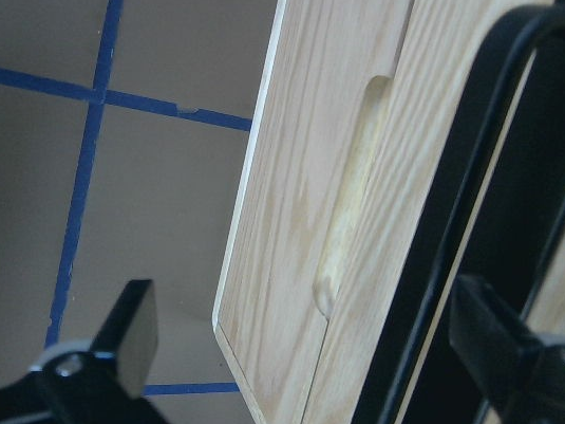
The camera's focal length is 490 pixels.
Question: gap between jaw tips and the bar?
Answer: 5.9 cm

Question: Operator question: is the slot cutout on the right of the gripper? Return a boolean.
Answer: true

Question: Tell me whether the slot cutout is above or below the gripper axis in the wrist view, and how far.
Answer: up 0.4 cm

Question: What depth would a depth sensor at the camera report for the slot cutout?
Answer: 24.4 cm

